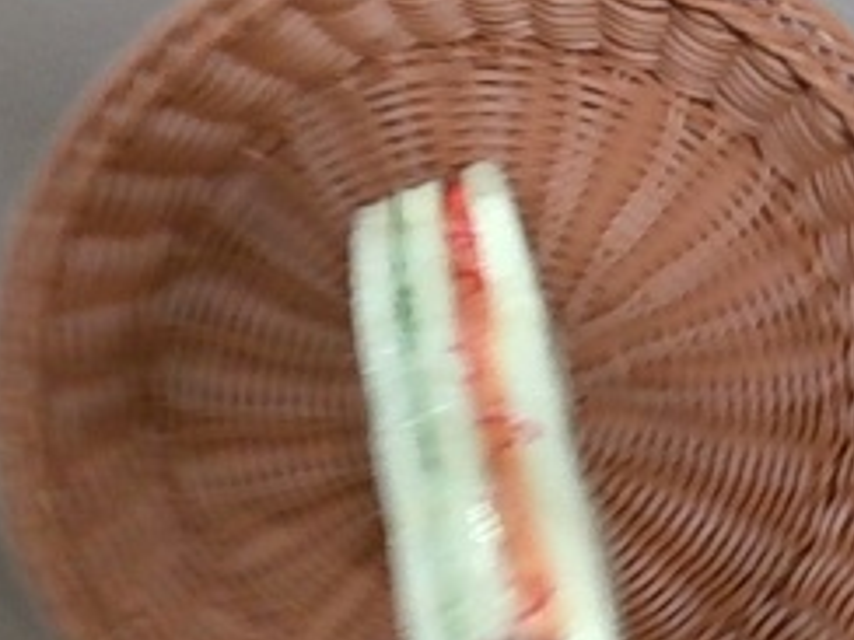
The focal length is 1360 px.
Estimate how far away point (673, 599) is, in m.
0.444
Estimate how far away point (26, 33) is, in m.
0.420
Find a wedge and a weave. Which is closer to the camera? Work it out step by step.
Wedge: pixel (484, 452), depth: about 34.7 cm
Weave: pixel (824, 379), depth: about 42.5 cm
Comparison: 34.7 < 42.5
Closer: wedge
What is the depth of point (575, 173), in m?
0.411
